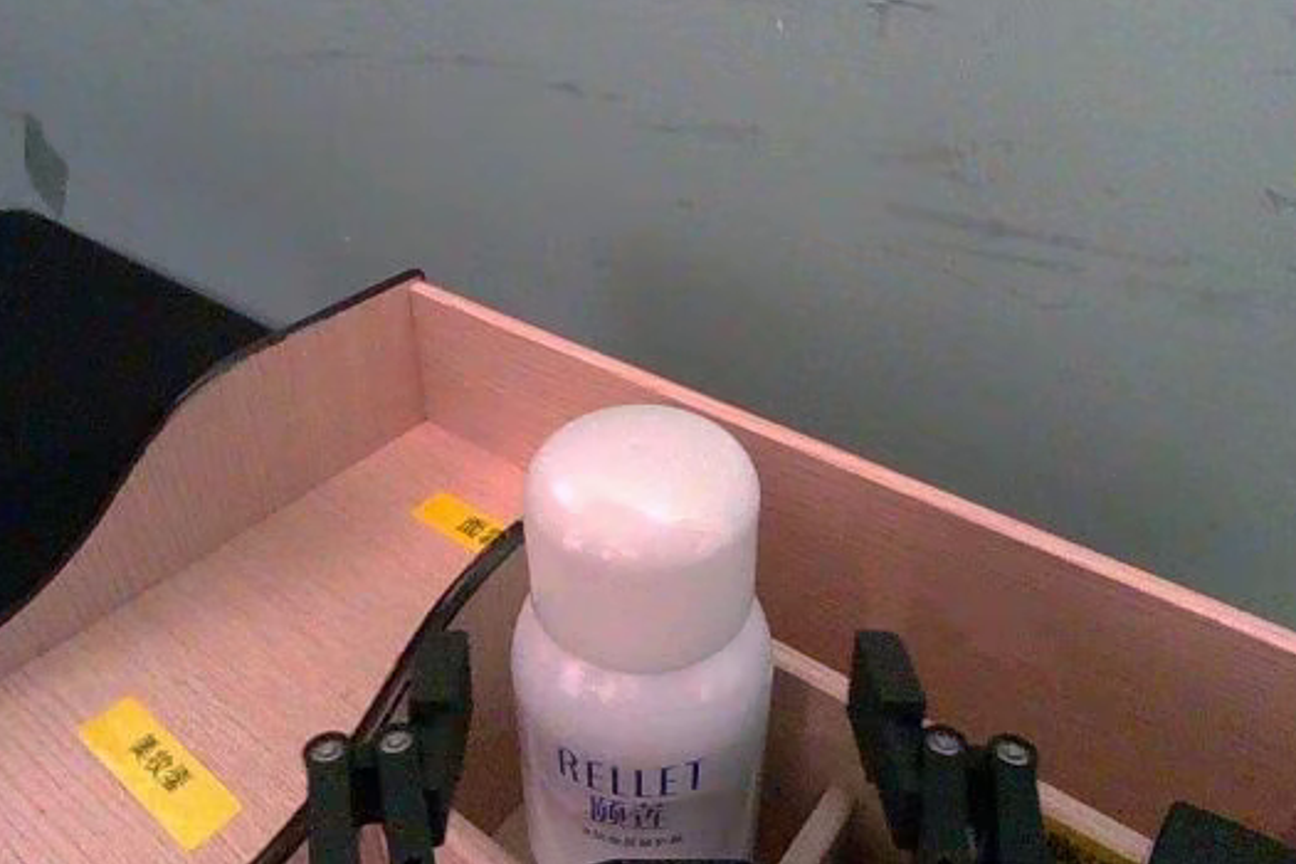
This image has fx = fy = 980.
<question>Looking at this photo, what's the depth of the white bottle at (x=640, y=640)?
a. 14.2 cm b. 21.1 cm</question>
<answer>a</answer>
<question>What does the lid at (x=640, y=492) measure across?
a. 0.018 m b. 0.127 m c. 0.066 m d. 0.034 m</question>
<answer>d</answer>
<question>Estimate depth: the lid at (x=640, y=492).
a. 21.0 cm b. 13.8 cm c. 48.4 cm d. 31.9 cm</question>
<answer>b</answer>
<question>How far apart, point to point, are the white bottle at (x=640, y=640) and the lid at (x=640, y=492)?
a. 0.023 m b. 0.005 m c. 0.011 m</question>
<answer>a</answer>
